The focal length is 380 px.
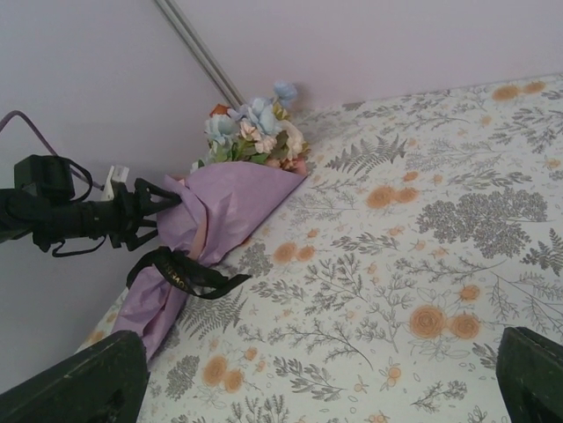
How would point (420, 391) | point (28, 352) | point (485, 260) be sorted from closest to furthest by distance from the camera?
point (420, 391), point (485, 260), point (28, 352)

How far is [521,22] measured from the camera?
20.24 inches

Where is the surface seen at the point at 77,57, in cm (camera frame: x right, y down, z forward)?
(-37.5, -28.5, 73.8)

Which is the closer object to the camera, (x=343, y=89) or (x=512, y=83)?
(x=512, y=83)

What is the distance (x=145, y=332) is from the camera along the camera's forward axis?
23.08 inches

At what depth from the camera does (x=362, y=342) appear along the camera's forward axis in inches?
16.73

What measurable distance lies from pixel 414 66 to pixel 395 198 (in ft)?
0.908

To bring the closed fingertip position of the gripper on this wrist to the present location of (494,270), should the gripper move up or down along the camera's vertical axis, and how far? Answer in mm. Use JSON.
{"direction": "down", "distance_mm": 30}

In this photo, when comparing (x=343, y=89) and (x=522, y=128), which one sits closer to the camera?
(x=522, y=128)

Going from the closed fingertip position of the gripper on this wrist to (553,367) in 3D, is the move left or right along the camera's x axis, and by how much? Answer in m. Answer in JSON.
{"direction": "right", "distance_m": 0.042}

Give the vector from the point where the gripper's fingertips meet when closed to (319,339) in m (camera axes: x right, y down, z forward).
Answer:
(0.036, 0.122, 0.365)

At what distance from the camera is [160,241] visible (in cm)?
83.4

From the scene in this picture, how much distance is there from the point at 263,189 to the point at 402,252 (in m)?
0.276

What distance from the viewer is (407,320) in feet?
1.352

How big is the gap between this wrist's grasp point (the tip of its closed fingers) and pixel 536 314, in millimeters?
350

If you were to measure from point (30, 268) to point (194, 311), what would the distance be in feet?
1.042

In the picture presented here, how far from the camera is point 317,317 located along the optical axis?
48.4cm

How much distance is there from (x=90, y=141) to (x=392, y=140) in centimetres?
57.1

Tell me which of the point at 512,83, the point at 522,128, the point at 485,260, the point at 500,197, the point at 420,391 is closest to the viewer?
the point at 420,391

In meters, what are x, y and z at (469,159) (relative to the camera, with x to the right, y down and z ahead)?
(0.270, -0.074, 0.518)

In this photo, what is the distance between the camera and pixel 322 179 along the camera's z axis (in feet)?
2.226

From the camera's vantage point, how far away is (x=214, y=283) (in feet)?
2.019

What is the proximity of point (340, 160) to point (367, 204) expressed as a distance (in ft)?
0.463

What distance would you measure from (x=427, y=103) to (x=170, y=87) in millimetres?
557

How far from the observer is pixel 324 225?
23.36 inches

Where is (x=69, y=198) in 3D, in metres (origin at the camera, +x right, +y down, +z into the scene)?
(-0.325, -0.020, 0.617)

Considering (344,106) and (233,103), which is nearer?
(344,106)
